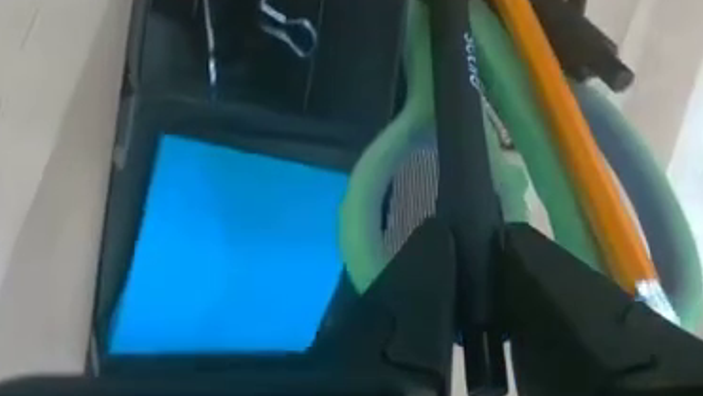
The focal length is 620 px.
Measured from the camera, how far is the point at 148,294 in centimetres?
21.4

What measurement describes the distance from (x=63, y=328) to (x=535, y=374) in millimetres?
185

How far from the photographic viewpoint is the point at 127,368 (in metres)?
0.22

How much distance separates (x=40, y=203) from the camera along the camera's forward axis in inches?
8.18

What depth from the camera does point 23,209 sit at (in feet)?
0.68

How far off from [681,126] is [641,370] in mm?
314

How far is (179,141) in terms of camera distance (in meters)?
0.21

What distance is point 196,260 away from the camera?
0.714 feet

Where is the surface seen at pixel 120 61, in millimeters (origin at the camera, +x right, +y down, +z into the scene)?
(-76, -45, 208)

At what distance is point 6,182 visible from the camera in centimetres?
20.3

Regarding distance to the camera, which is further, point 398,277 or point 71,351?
point 71,351

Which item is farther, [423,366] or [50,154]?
[50,154]

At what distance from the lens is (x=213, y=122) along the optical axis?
8.06 inches

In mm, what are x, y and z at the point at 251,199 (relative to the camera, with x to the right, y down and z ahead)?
(-35, 0, 222)

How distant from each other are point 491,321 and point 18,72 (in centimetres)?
17.2

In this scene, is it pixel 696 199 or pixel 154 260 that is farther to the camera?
pixel 696 199

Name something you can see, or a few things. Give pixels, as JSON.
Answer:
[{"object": "black pen", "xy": [453, 82]}, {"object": "orange pencil", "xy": [548, 101]}]

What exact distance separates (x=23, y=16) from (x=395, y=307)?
17.5 centimetres
